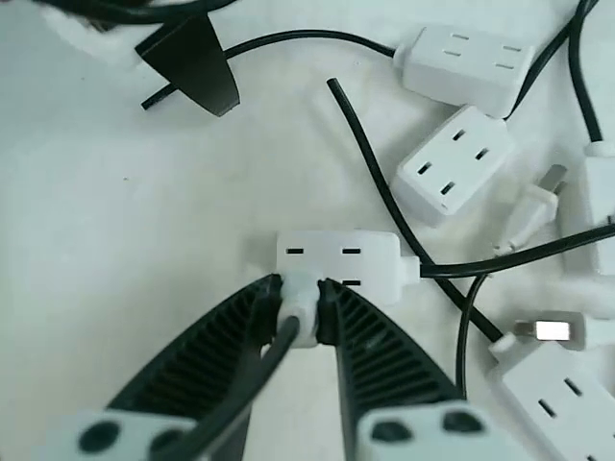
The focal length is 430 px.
the white plug at 299,314 camera distance (m) = 0.12
range to the outlet block at 335,256 (m) = 0.16
closer: the surface at 336,139 or the surface at 521,432 = surface at 521,432
camera distance the surface at 525,33 minus the surface at 293,266 (m) = 0.05
which nearer the surface at 165,381 or the surface at 431,295 = surface at 165,381
